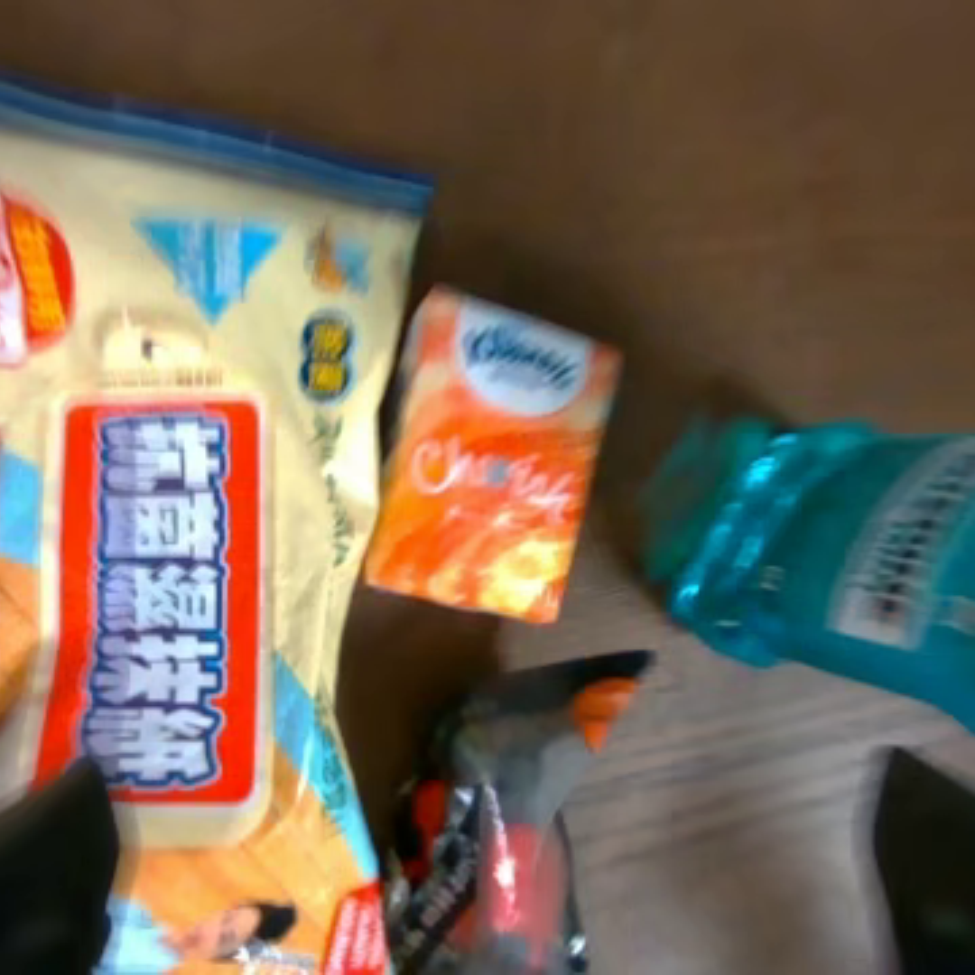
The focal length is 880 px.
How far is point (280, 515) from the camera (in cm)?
19.0
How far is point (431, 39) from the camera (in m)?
0.246
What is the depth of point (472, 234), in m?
0.249
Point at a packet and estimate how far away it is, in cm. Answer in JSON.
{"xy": [513, 380], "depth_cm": 22.0}
